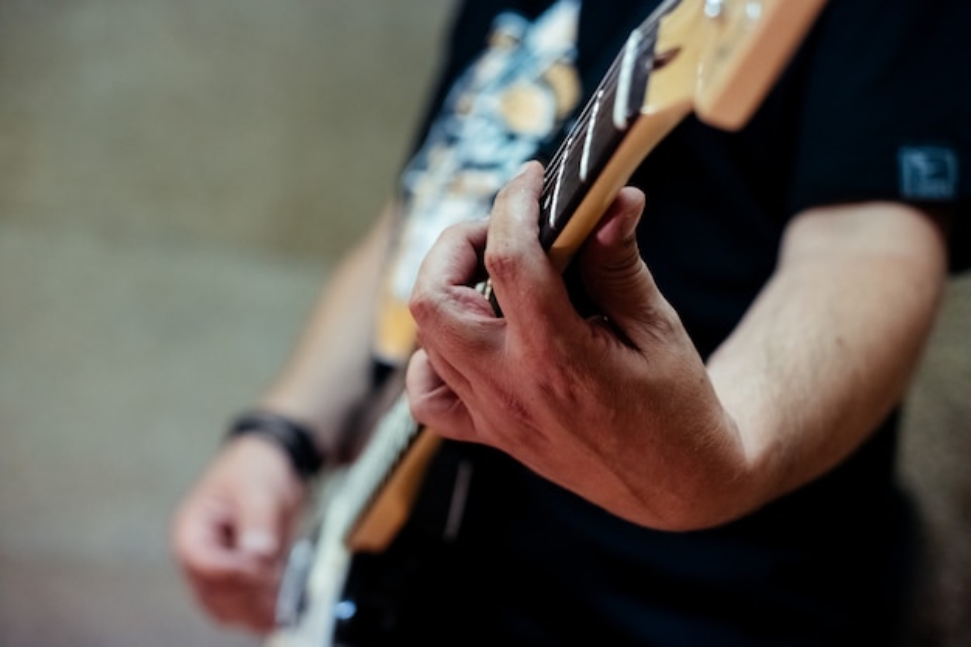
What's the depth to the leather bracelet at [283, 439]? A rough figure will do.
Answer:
112 cm
